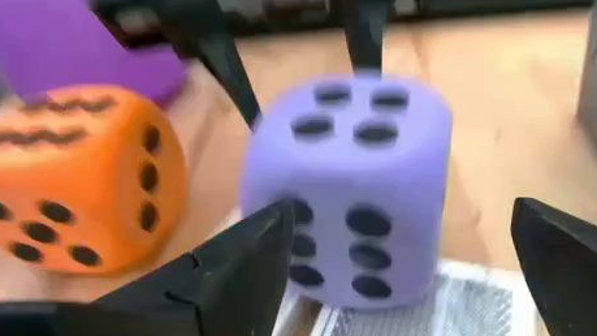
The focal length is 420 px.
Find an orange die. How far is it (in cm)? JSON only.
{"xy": [70, 166], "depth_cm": 19.3}
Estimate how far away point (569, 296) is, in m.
0.081
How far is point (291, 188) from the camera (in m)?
0.147
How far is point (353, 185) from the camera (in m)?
0.141
